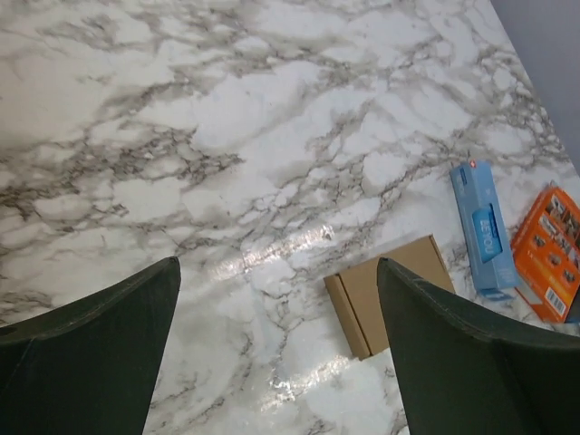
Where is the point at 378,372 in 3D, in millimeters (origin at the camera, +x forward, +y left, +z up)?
(355, -86, -152)

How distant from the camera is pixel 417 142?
46.4 centimetres

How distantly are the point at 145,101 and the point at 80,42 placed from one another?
0.08 m

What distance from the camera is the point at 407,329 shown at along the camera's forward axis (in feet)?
0.37

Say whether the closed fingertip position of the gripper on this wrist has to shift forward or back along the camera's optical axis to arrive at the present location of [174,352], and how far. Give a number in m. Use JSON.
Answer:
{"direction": "forward", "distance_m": 0.144}

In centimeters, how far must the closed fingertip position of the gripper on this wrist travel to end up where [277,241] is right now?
20.5

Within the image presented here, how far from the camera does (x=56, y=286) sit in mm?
275

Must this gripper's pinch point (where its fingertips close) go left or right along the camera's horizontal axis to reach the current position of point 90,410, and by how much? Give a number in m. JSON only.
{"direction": "left", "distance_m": 0.042}

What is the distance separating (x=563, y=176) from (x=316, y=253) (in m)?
0.47

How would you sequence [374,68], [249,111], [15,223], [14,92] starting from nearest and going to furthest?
[15,223] → [14,92] → [249,111] → [374,68]

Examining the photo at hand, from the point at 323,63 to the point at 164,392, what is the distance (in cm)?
39.8

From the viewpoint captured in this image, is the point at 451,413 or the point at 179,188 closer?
the point at 451,413

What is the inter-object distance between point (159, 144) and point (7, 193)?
0.13 metres

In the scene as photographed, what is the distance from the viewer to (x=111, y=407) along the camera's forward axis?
0.09 meters

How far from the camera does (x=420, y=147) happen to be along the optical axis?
464mm

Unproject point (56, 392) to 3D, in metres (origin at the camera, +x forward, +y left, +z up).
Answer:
(0.073, 0.049, -0.035)

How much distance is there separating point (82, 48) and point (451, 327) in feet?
1.30

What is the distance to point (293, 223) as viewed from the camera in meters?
0.37

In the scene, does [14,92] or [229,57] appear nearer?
[14,92]

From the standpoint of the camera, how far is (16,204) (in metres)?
0.28

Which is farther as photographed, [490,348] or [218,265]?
[218,265]

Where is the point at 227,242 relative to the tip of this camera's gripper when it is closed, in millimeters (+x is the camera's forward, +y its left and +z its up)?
(186, 55, -1)

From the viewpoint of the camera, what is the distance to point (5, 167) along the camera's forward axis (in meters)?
0.28

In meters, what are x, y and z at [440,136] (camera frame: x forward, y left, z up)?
(0.485, -0.204, 0.117)

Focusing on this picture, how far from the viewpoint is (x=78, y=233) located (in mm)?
291

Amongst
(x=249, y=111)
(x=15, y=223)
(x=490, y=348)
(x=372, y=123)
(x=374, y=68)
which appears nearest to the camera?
(x=490, y=348)

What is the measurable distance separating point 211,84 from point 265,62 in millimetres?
75
